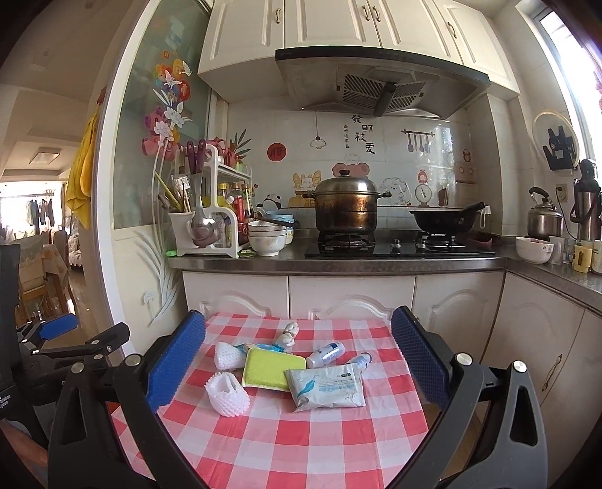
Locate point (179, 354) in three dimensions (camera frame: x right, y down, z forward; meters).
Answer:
(-0.051, 0.047, 0.081)

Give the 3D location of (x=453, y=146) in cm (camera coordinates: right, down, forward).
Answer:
(89.4, -56.7, 101.7)

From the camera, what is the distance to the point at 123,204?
1.883 feet

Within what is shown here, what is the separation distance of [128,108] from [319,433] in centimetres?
98.7

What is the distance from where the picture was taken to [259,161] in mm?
1189

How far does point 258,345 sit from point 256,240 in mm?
330

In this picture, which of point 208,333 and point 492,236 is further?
point 492,236

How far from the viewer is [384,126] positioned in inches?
41.95

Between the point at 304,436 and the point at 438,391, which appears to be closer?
the point at 438,391

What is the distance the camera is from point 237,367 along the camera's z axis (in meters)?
0.432

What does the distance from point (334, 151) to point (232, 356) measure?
1.059 metres

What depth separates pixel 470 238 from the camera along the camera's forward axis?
3.073 feet

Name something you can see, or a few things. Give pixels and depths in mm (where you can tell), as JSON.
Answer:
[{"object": "wet-wipe pack", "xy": [327, 388], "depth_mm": 370}, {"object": "small tube", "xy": [359, 362], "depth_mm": 432}, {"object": "small white bottle", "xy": [326, 354], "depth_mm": 476}, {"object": "table", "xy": [263, 444]}, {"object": "crumpled wrapper", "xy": [289, 335], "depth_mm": 563}, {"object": "yellow-green sponge", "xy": [272, 368], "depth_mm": 409}]

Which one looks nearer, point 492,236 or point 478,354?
point 478,354

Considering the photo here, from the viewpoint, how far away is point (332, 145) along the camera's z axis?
112.4 centimetres

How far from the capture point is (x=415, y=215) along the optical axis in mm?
870

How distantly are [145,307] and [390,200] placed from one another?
47.74 inches

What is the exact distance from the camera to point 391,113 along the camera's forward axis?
103.9cm
